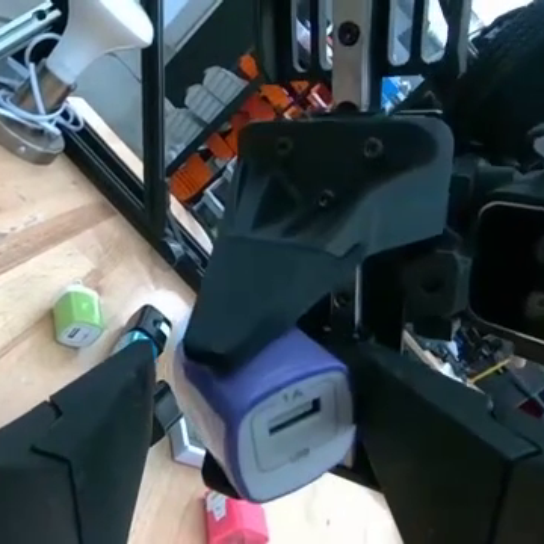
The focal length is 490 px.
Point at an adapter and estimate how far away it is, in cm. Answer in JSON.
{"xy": [77, 315], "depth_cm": 34.4}
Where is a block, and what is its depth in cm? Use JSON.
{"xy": [275, 408], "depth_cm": 9.4}
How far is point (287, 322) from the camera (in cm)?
10.5
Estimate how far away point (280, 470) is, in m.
0.100
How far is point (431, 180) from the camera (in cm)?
12.1
